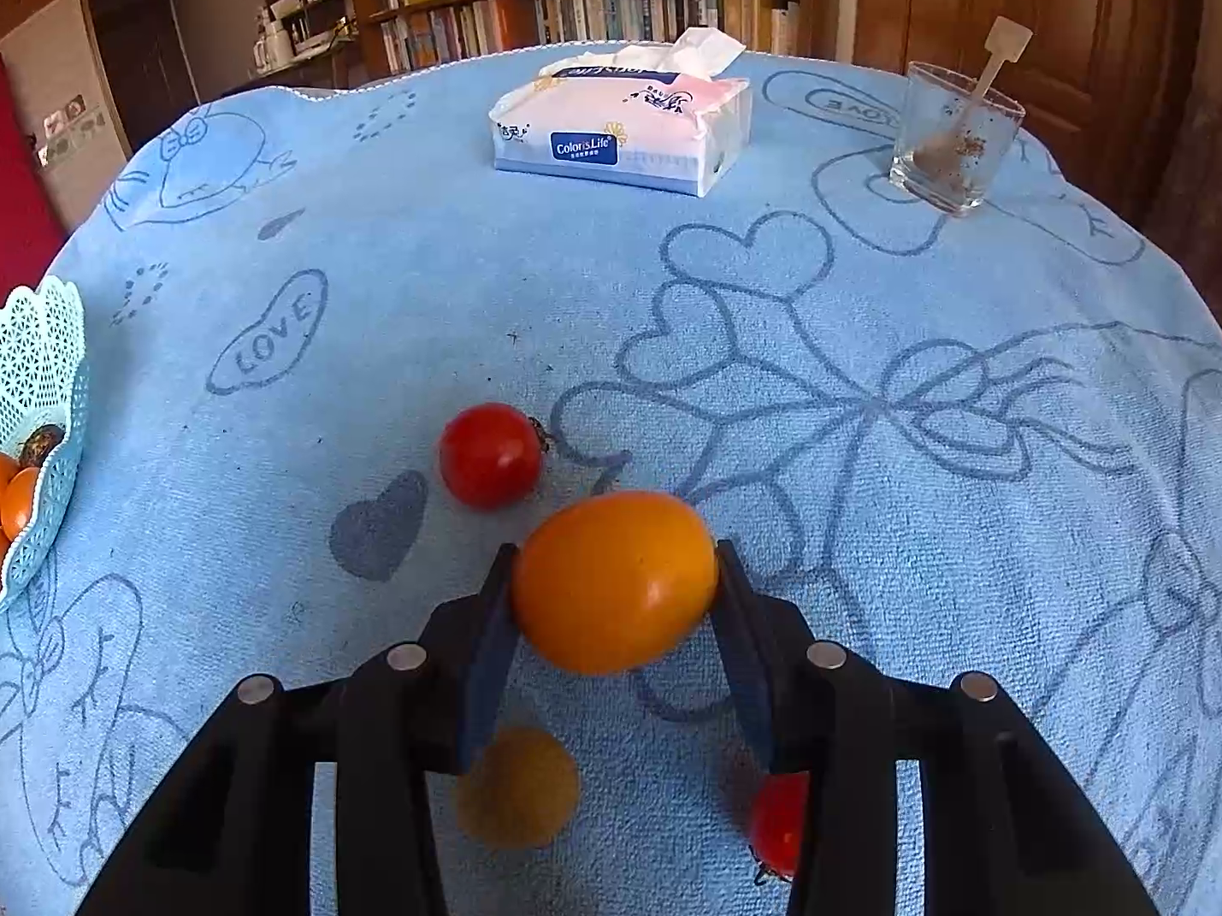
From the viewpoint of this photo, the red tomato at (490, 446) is 13.3 cm away.
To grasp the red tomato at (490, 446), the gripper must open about 2.8 cm.
